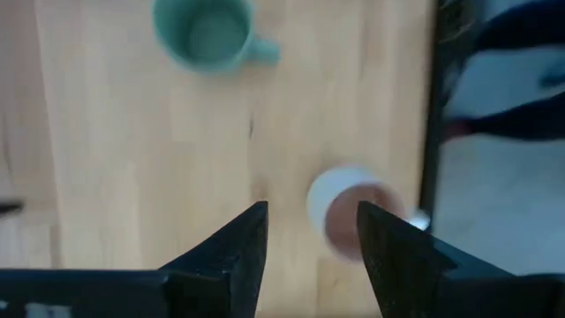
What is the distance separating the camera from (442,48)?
14.01 inches

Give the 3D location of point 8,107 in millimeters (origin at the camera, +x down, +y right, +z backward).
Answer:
(-62, -316, -323)

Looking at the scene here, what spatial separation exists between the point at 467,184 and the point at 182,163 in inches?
15.10

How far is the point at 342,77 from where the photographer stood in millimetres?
366

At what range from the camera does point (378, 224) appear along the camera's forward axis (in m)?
0.09

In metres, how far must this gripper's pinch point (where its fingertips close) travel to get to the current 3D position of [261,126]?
0.26

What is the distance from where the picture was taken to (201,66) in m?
0.26

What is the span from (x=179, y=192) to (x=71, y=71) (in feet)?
0.61

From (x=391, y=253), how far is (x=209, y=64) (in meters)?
0.33

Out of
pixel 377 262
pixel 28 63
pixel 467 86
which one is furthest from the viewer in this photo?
pixel 467 86

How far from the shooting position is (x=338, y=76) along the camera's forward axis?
366mm

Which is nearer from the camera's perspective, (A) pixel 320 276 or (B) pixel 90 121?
(B) pixel 90 121

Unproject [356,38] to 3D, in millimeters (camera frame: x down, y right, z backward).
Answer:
(-156, 90, -361)

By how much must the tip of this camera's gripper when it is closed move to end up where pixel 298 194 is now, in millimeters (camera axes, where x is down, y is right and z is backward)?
(25, 8, -272)

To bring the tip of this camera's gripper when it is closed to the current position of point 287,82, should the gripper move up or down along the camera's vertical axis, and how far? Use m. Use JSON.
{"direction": "up", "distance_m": 0.118}

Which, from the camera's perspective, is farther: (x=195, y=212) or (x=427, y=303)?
(x=195, y=212)

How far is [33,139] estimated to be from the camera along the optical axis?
0.33 m

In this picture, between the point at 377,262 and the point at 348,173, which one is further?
the point at 348,173

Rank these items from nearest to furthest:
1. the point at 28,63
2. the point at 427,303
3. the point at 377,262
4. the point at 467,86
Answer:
the point at 427,303
the point at 377,262
the point at 28,63
the point at 467,86

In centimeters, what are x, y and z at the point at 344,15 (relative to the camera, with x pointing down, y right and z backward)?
(-18.3, 7.5, -35.5)

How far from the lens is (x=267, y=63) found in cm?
35.2

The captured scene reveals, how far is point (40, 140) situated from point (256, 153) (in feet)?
0.83

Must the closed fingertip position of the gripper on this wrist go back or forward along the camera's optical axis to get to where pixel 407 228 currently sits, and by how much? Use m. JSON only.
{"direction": "back", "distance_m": 0.029}

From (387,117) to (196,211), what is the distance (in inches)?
11.00

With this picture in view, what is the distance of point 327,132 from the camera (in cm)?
37.4

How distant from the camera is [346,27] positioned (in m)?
0.36

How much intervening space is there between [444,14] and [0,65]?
0.52 m
